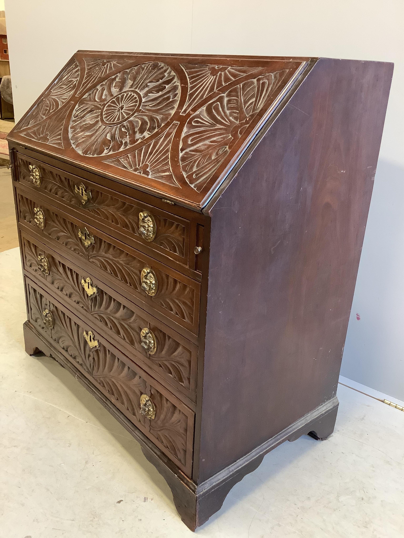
Need to know how long the bureau side panel @ (289, 259) is before moving on.
Answer:
0.98 meters.
Give an estimate of the distance between the bureau side panel @ (289, 259) and the carved rosette medallion @ (124, 109).
Answer:
0.56 meters.
How far away from the viewer does the bottom drawer @ (116, 379) sit?
Answer:
1.85 meters.
